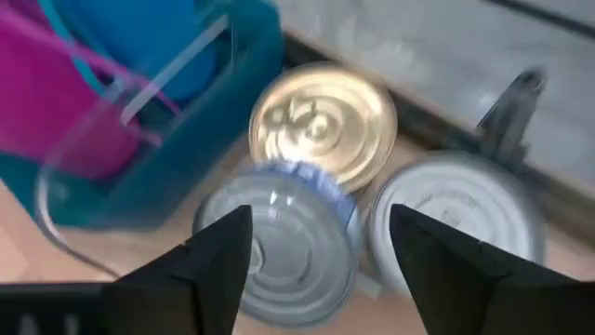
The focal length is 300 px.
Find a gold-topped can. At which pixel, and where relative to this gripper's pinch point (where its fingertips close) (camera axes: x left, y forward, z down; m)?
[324,122], offset (-0.007, 0.074, -0.044)

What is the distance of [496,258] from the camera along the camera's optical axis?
66 millimetres

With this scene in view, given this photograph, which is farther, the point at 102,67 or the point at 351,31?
the point at 351,31

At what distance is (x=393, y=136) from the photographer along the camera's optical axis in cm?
17.2

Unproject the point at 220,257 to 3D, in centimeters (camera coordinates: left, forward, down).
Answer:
(1.8, 7.2, 2.2)

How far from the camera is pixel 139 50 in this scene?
18.0cm

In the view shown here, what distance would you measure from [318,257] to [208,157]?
0.410 feet

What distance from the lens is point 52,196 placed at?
0.584 feet

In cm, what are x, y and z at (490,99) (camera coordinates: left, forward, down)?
(-14.5, 22.4, -4.9)

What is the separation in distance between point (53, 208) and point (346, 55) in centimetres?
22.7

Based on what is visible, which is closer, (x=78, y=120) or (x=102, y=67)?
(x=102, y=67)

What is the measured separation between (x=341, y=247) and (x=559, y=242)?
0.16m

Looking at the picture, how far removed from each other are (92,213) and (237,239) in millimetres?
117

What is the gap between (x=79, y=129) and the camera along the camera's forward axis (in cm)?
18.9

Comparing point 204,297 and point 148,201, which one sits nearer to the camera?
point 204,297

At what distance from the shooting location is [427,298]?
0.08 metres

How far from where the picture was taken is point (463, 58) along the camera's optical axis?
240 millimetres

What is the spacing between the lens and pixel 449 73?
9.29 inches

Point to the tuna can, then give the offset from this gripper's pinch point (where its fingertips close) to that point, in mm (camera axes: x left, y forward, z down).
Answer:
(284, 251), offset (15, 11, 16)
